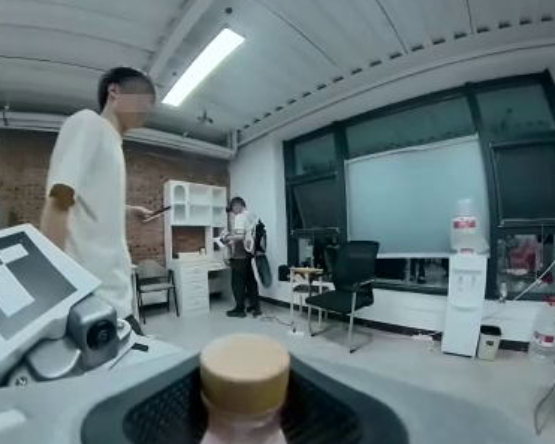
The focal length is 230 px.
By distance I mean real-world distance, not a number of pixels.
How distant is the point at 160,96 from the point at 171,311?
2.860 meters

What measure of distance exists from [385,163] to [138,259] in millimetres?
3447

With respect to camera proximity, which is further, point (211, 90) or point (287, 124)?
point (287, 124)

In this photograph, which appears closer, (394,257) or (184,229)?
(394,257)

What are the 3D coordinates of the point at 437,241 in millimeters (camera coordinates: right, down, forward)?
(1721, 181, 2198)

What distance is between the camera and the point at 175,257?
309.9cm

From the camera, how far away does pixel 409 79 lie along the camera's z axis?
2.049 m

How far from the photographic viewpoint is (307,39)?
1.855m

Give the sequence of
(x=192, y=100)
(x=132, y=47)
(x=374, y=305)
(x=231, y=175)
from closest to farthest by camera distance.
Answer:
(x=132, y=47) → (x=374, y=305) → (x=192, y=100) → (x=231, y=175)

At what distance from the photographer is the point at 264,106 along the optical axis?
303.1cm

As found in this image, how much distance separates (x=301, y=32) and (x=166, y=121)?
2.313 m

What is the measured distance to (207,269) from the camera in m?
2.895

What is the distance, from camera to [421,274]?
228.8 cm

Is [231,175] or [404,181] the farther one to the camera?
[231,175]

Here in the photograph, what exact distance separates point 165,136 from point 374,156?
274.0 centimetres

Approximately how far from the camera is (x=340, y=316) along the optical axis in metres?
2.540

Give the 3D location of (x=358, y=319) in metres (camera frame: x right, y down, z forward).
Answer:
(0.927, 1.074, 2.364)

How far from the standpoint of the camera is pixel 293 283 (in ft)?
9.613

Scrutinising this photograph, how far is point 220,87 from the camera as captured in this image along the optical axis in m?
2.490

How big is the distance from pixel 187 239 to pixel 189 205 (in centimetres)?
56.4

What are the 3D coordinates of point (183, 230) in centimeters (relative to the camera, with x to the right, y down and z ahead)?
(-143.8, 12.5, 326.5)

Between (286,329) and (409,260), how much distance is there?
1.572 metres

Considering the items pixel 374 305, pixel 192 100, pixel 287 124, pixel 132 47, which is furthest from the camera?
pixel 287 124
